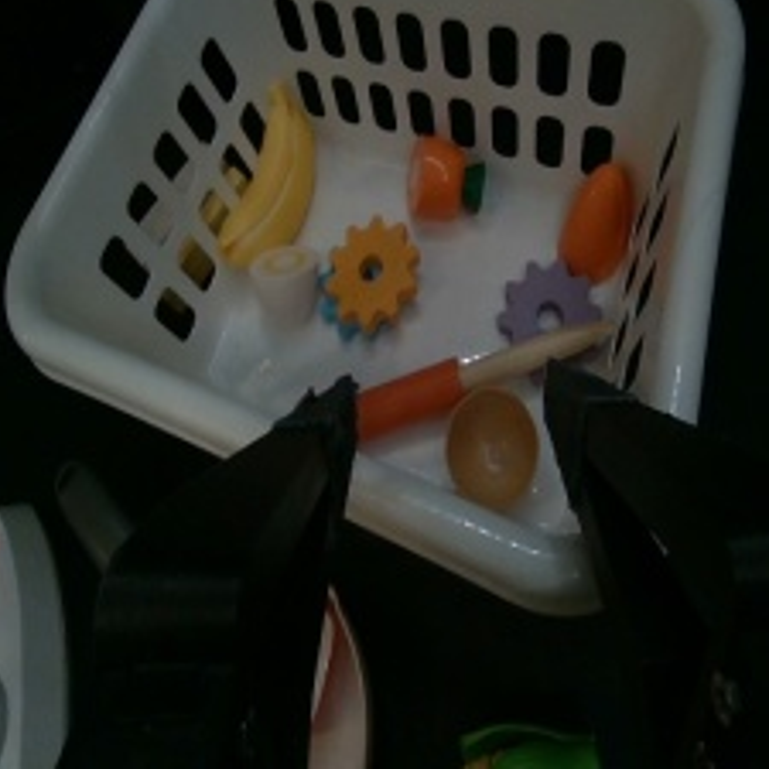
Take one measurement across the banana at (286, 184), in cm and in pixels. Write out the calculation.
True size: about 3.5 cm
Edge pixels: (255, 173), (313, 195)
Apparent size = sqrt((313 - 255)^2 + (195 - 173)^2) = 62 px
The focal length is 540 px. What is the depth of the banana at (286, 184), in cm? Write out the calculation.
Distance from the camera = focal length * true size / apparent size = 540 * 3.5 / 62 = 30.5 cm
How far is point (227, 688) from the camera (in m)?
0.069
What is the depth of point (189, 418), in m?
0.180
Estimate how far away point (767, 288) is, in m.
0.280
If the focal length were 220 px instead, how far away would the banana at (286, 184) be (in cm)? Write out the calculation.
Distance from the camera = focal length * true size / apparent size = 220 * 3.5 / 62 = 12.4 cm
